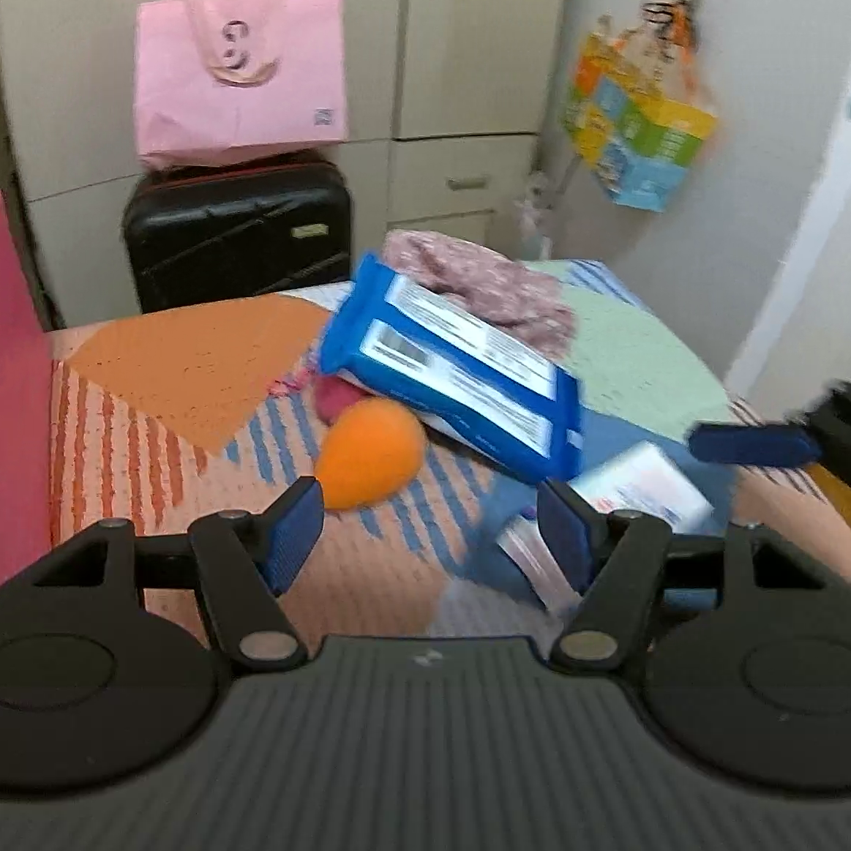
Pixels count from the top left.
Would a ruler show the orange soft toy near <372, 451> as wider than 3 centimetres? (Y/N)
Y

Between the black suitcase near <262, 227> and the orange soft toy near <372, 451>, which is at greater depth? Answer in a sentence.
For the black suitcase near <262, 227> versus the orange soft toy near <372, 451>, the deeper object is the black suitcase.

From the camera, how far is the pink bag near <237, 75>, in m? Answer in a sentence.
The camera sees the pink bag near <237, 75> at a depth of 0.668 metres.

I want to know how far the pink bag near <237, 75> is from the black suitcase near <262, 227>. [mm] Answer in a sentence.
The vector from the pink bag near <237, 75> to the black suitcase near <262, 227> has a length of 229 millimetres.

